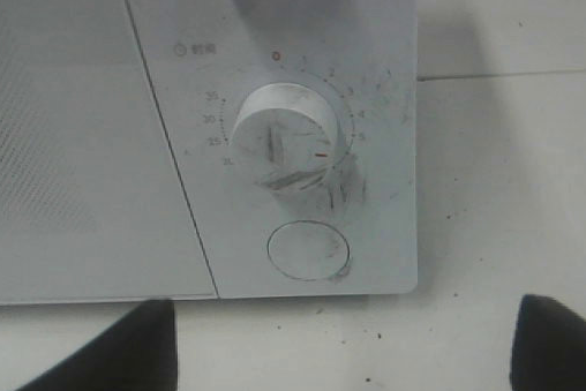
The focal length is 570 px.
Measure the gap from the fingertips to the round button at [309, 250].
5.0 inches
